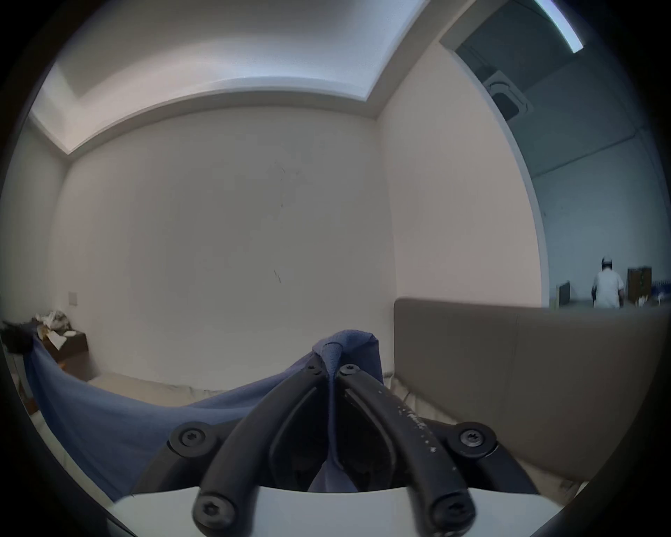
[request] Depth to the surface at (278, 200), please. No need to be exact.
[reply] Roughly 105 centimeters.
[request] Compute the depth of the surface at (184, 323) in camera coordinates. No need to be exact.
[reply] Roughly 86 centimeters.
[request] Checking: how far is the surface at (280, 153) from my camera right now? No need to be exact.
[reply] Roughly 107 centimeters.
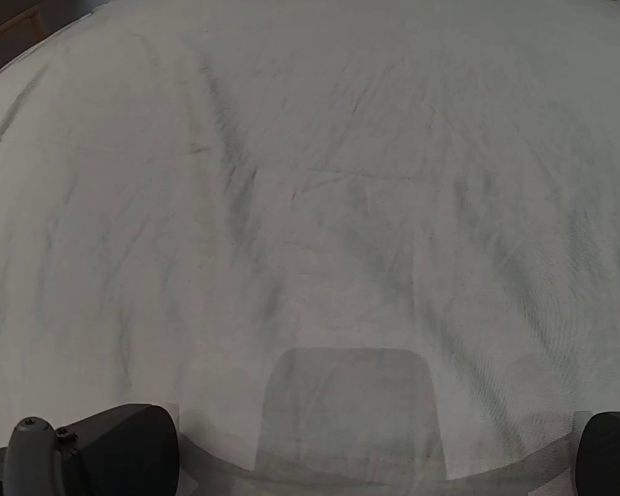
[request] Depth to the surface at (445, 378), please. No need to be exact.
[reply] Roughly 9 centimeters.
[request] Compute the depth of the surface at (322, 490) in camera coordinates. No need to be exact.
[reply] Roughly 8 centimeters.
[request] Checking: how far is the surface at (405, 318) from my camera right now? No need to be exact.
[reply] Roughly 11 centimeters.
